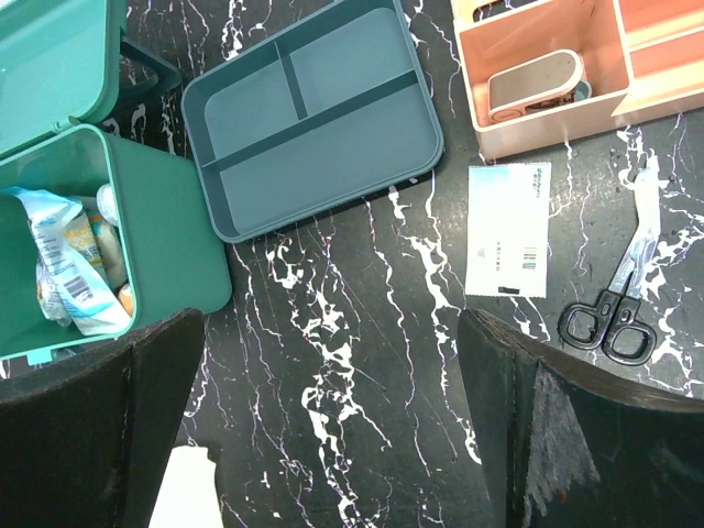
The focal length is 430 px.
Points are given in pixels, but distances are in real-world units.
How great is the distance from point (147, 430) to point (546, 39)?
1.035 feet

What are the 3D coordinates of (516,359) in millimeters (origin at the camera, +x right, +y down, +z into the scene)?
(38, 21, 100)

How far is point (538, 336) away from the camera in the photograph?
0.329 meters

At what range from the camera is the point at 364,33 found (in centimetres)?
36.4

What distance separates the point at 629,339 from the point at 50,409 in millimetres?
345

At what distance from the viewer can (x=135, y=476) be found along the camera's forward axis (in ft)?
0.327

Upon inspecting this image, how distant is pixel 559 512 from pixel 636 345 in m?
0.278

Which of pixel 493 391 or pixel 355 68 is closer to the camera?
pixel 493 391

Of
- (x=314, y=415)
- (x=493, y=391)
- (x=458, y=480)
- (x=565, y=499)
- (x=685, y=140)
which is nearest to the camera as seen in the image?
(x=565, y=499)

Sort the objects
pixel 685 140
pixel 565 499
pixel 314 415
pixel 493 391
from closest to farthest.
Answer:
pixel 565 499 → pixel 493 391 → pixel 685 140 → pixel 314 415

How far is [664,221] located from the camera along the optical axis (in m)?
0.298

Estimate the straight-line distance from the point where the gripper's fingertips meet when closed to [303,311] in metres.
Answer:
0.249

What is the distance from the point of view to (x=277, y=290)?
0.403 m

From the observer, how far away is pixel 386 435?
372 millimetres

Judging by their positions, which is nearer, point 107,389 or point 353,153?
point 107,389

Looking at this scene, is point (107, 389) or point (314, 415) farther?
point (314, 415)

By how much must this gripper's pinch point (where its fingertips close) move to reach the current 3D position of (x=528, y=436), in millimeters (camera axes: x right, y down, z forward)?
(46, 20, -56)

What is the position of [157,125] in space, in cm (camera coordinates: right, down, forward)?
(-20.1, -14.7, 44.4)

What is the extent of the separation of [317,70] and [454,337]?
258mm

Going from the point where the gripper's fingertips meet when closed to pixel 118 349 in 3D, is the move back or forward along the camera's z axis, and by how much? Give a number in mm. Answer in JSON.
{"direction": "back", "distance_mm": 50}

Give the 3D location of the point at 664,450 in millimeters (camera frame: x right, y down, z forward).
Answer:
(40, 23, 55)

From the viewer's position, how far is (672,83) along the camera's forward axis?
286mm

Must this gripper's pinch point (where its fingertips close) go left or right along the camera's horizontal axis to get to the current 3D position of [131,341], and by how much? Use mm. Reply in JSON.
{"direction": "left", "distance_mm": 46}

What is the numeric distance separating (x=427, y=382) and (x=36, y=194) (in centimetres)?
37.5

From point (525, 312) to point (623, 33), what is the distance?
19.0cm

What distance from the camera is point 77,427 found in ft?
0.255

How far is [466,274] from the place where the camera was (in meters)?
0.344
